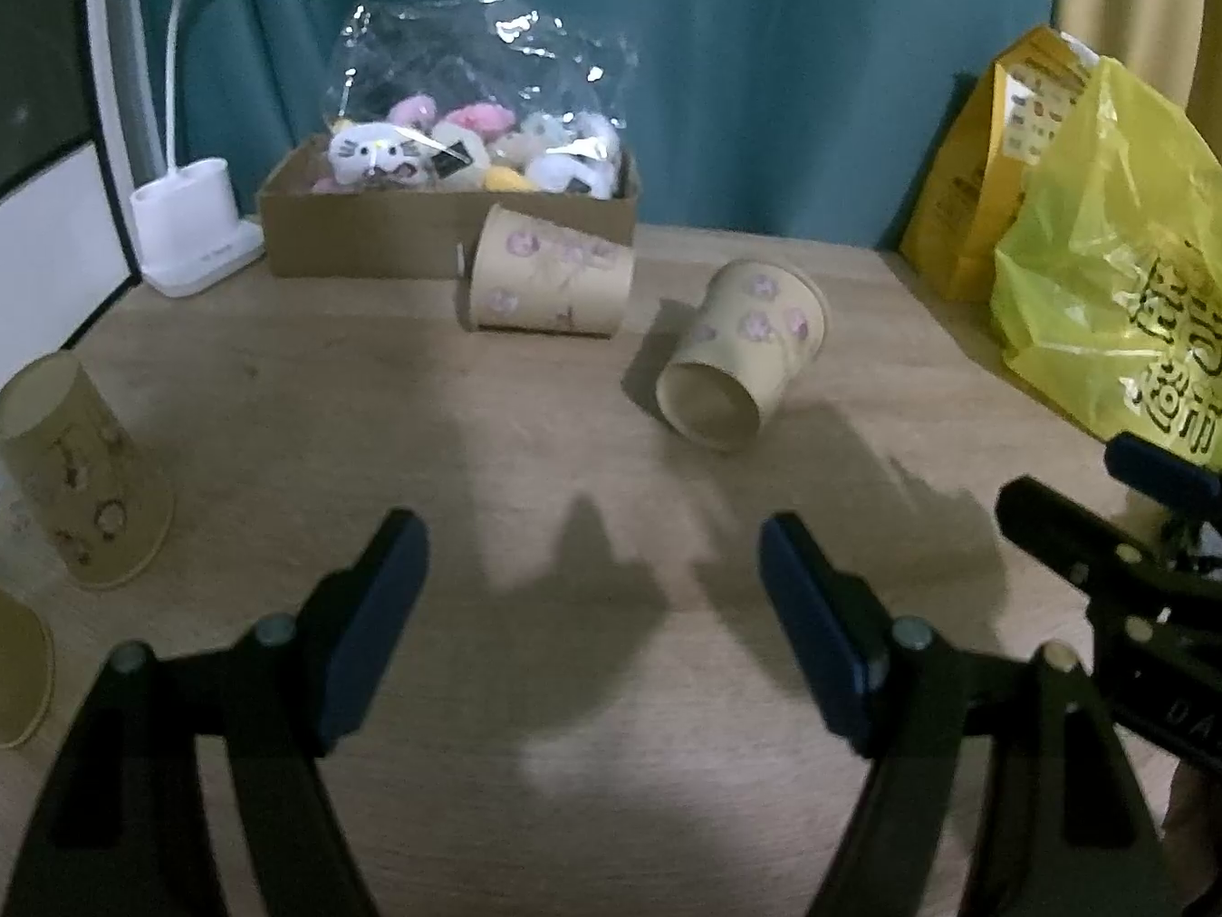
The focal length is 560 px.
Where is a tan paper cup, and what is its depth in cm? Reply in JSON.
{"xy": [760, 327], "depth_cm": 24.1}
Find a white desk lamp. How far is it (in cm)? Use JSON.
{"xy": [196, 236], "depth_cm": 34.3}
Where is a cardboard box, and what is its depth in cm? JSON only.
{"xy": [377, 233], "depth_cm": 33.2}
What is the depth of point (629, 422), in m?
0.270
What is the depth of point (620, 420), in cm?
27.1
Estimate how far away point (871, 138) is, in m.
0.393
